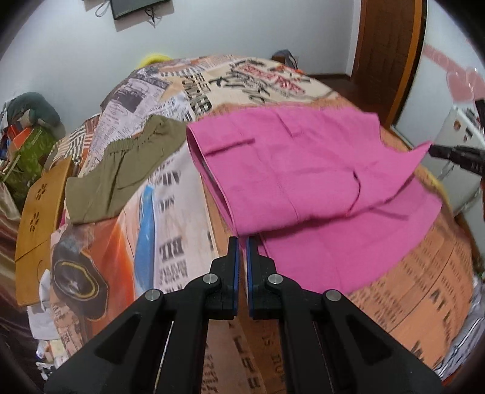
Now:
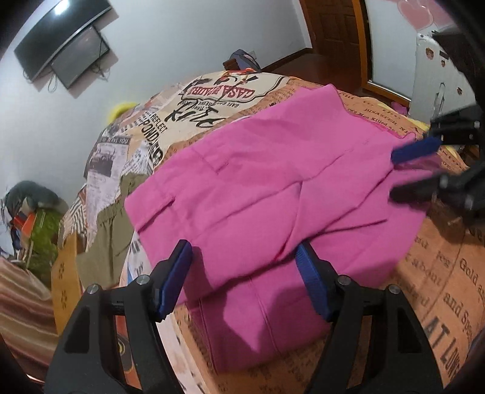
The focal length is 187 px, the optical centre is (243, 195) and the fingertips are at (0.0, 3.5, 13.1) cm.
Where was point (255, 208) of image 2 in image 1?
[327, 174]
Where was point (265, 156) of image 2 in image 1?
[328, 142]
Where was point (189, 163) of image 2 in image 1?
[267, 119]
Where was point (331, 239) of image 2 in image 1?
[375, 216]
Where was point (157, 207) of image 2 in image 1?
[238, 139]
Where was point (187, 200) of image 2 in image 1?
[267, 145]
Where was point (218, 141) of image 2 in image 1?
[297, 115]
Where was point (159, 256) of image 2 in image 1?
[233, 181]
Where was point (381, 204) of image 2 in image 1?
[403, 206]
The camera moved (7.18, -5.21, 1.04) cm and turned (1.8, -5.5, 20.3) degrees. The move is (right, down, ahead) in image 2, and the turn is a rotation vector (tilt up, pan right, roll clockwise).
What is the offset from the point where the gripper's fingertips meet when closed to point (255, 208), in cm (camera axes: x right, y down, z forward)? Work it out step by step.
In image 1: (327, 174)
Lens distortion: too large to triangulate
Estimated depth ≈ 13.8 cm
Right of the camera = (x - centre x) · depth / focal length = (255 - 243) · 13.8 / 187 = 0.9 cm
Down from the camera = (y - centre y) · depth / focal length = (208 - 195) · 13.8 / 187 = 1.0 cm
Offset = (right, down, depth) - fingertips = (0.9, 1.0, 13.8) - (0.0, 3.5, 13.1) = (0.9, -2.5, 0.7) cm
Between the fingers? no
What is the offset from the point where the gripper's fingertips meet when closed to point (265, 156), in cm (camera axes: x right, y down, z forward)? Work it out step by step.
In image 1: (328, 142)
Lens distortion: too large to triangulate
Estimated depth ≈ 17.9 cm
Right of the camera = (x - centre x) · depth / focal length = (265 - 243) · 17.9 / 187 = 2.1 cm
Down from the camera = (y - centre y) · depth / focal length = (156 - 195) · 17.9 / 187 = -3.7 cm
Offset = (right, down, depth) - fingertips = (2.1, -3.7, 17.9) - (0.0, 3.5, 13.1) = (2.1, -7.2, 4.8) cm
Between the fingers? no
